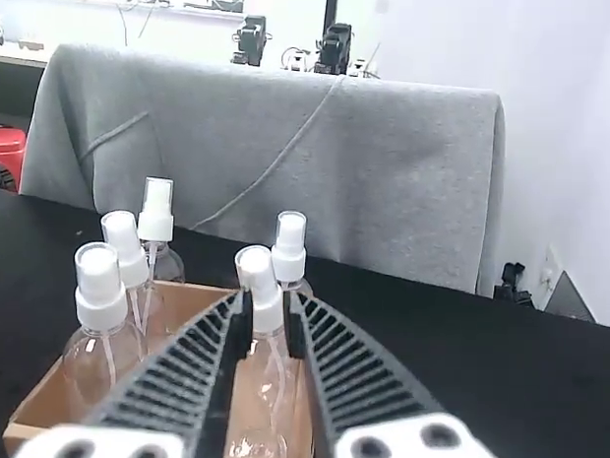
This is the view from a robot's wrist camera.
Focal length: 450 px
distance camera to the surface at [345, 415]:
0.08 m
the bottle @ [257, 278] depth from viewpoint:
0.21 m
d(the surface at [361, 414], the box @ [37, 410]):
0.24 m
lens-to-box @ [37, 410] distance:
0.25 m
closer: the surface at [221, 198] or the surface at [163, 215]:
The surface at [163, 215]
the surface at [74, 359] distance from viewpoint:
0.23 m
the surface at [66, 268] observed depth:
0.44 m
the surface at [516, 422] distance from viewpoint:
0.32 m
